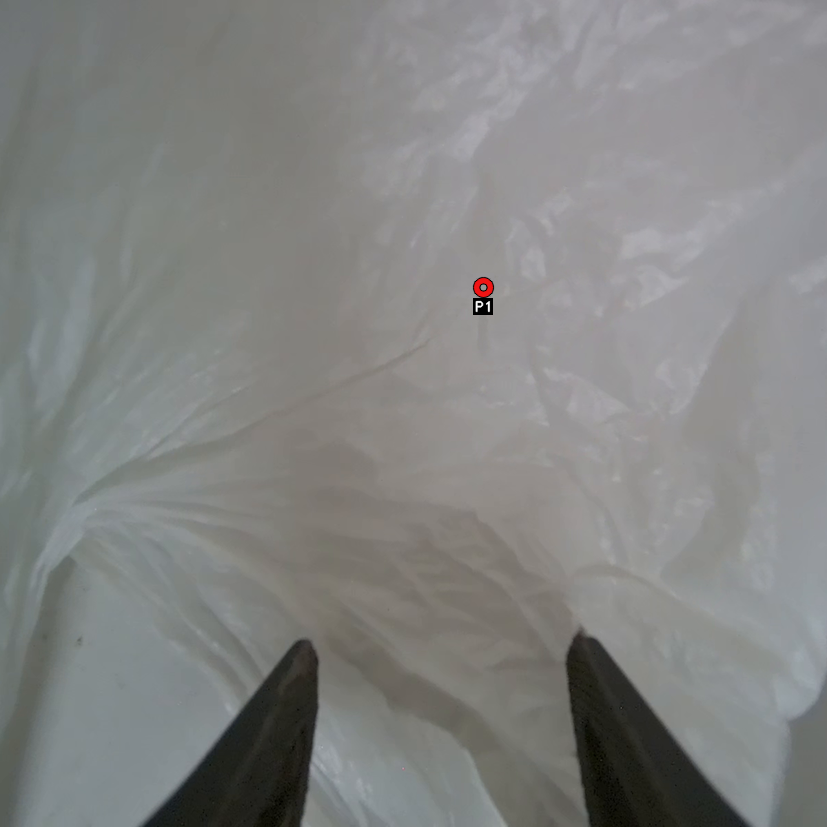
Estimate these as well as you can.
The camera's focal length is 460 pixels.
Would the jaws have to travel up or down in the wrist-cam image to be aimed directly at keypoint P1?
up
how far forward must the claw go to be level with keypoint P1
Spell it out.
fifty-six millimetres
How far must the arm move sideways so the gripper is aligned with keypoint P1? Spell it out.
right eleven millimetres
